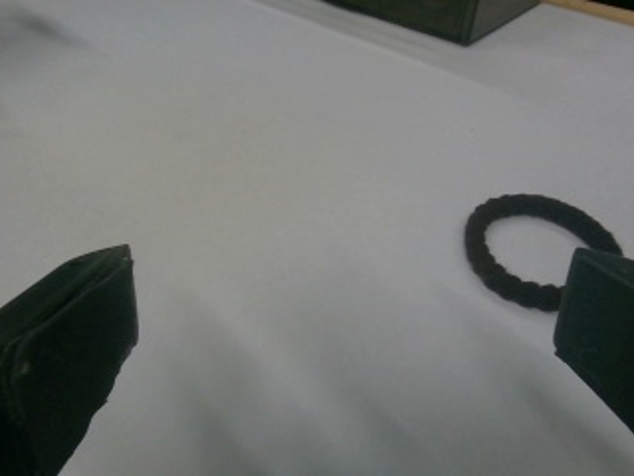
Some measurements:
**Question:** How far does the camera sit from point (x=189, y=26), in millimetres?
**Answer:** 344 millimetres

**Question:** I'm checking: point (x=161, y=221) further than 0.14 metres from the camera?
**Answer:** yes

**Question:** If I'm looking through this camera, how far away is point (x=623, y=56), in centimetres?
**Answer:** 30.0 centimetres

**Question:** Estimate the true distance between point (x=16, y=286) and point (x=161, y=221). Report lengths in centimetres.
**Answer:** 6.2 centimetres

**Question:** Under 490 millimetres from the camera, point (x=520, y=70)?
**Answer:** yes

